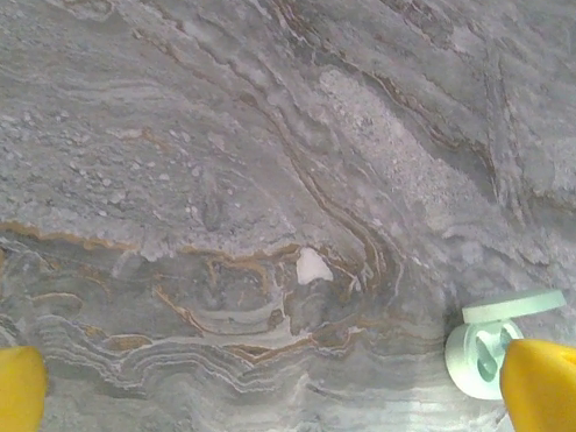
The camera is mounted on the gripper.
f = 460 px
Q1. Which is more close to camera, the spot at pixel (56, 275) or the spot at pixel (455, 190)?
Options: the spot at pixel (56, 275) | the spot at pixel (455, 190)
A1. the spot at pixel (56, 275)

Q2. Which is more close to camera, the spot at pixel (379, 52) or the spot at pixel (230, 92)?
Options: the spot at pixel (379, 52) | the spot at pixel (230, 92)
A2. the spot at pixel (230, 92)

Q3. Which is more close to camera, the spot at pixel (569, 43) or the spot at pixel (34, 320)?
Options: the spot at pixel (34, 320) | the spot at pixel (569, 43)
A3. the spot at pixel (34, 320)

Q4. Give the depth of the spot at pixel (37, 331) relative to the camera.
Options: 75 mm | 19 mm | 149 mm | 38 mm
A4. 149 mm

